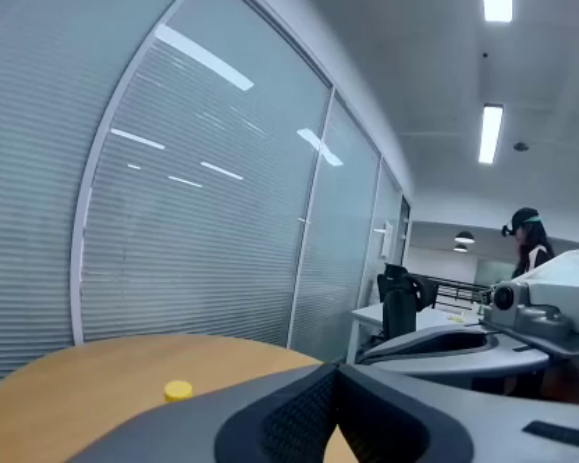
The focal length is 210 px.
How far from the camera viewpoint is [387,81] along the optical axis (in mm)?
2197

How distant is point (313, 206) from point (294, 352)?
95.0 centimetres

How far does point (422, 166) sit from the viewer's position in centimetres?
356.0

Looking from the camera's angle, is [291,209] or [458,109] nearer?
[291,209]

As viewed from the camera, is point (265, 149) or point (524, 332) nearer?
point (524, 332)

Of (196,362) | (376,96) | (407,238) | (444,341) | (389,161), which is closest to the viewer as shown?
(444,341)

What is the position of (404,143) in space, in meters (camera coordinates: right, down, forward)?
(1.721, -1.437, 2.902)

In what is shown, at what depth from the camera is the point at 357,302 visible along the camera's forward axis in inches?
82.34

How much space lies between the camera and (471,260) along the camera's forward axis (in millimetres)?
3661

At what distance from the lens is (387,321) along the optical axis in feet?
2.23

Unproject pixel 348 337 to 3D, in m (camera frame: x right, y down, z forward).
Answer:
(0.614, 1.152, 2.034)

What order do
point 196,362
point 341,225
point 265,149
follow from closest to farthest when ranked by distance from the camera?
point 196,362 → point 265,149 → point 341,225

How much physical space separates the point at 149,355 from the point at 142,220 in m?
0.45

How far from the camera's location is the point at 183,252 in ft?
2.71

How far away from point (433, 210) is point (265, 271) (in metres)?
3.72

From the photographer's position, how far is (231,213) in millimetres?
984

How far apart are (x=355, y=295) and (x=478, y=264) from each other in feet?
12.89

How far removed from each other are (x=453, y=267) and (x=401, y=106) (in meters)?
3.77

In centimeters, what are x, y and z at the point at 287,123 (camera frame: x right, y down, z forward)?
(-2.8, -62.6, 118.4)

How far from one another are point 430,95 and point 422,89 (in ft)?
0.49

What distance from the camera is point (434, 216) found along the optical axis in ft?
11.21

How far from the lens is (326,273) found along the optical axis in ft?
5.21

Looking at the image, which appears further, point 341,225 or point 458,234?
point 458,234
